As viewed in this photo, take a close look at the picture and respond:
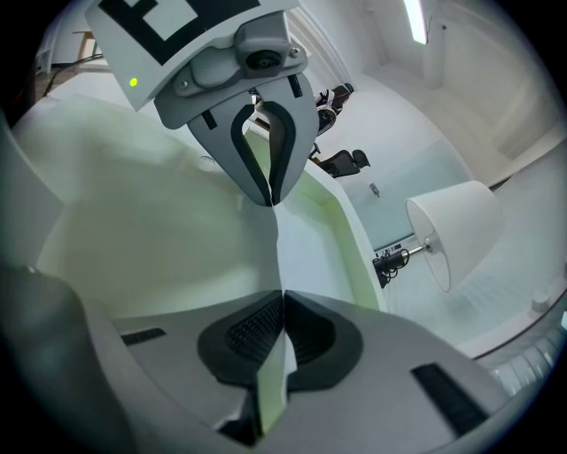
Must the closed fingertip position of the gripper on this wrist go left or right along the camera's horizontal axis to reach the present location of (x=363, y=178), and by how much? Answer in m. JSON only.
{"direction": "right", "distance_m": 1.295}

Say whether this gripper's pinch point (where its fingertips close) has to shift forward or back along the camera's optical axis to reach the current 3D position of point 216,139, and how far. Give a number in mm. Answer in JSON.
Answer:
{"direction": "back", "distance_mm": 25}

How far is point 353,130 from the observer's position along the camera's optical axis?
1.964 meters

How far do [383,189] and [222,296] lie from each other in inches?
91.52

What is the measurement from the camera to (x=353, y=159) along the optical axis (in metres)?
1.538

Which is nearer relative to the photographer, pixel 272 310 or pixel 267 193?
pixel 272 310

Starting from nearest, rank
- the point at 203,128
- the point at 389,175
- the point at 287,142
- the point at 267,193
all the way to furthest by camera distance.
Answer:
the point at 203,128
the point at 287,142
the point at 267,193
the point at 389,175

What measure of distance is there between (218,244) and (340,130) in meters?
2.904

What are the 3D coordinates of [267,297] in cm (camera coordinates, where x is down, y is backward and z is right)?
(5.4, -9.0, -1.2)

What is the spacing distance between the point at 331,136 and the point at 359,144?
577 mm

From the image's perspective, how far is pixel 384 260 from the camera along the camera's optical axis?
269 millimetres

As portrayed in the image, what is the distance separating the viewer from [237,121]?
8.0cm

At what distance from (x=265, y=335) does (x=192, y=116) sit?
15.3 cm

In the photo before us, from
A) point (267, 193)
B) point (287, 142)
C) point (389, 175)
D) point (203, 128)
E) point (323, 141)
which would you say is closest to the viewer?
point (203, 128)

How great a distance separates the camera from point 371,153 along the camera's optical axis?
5.904ft

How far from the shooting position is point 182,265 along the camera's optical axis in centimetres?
10.1

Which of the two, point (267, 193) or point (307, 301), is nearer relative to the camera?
point (307, 301)

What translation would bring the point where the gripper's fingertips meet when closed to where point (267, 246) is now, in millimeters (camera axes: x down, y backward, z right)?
(-27, -39, -10)

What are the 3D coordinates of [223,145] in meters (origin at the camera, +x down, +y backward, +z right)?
(-0.058, -0.086, -0.045)

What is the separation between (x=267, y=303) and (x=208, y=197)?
0.124m

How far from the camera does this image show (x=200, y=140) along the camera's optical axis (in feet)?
0.257

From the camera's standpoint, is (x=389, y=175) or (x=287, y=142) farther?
(x=389, y=175)

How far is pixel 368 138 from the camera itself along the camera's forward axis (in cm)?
181.6

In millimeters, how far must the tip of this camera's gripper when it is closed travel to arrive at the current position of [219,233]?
76

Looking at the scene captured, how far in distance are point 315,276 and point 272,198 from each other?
110 millimetres

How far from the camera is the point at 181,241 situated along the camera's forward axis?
10.7cm

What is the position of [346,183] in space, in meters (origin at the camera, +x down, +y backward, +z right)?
(-0.671, -2.077, 1.065)
